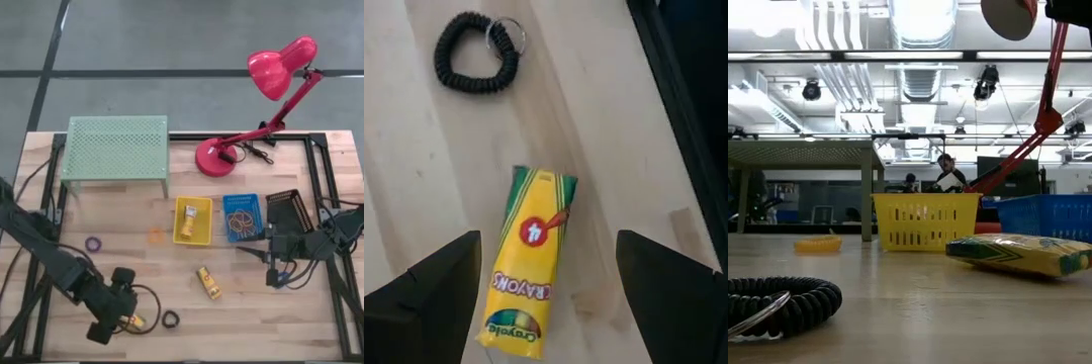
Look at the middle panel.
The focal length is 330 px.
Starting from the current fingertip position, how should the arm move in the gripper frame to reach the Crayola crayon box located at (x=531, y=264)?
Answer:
0.5 cm to the left, then 3.9 cm down, then 4.5 cm forward
